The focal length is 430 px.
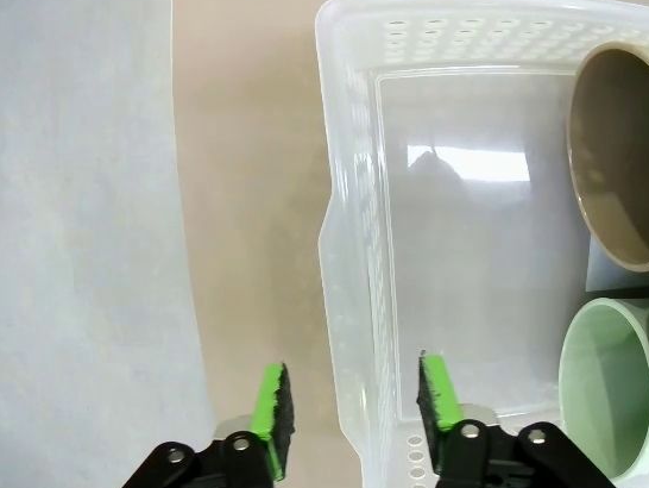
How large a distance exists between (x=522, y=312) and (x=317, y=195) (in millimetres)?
119

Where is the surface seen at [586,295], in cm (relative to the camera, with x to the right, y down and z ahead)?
(13.7, 2.7, 19.6)

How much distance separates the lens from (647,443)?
4.75 inches

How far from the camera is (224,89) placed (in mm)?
192

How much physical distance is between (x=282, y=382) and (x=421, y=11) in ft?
0.41

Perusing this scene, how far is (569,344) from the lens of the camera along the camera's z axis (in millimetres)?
195

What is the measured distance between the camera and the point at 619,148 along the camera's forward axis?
0.16 meters

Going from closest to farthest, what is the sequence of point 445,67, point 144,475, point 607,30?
point 144,475 < point 607,30 < point 445,67

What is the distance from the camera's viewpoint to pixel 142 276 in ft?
2.31

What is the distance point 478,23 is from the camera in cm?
13.2

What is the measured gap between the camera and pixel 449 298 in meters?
0.21

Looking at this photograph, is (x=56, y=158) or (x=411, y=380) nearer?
(x=411, y=380)

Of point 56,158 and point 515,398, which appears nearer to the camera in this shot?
point 515,398

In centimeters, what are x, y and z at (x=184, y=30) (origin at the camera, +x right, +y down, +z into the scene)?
(-6.9, -10.4, 18.6)

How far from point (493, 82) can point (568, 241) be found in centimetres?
8.6

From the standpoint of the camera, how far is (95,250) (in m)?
0.71

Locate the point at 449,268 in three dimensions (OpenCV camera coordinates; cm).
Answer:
(6.1, 1.2, 20.2)

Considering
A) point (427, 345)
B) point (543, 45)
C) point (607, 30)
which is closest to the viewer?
point (607, 30)

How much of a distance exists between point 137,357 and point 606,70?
82.4 cm

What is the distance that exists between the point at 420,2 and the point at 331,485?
0.27m

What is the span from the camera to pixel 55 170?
27.79 inches

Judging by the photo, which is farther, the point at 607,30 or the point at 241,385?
the point at 241,385

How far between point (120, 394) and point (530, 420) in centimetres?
80.6
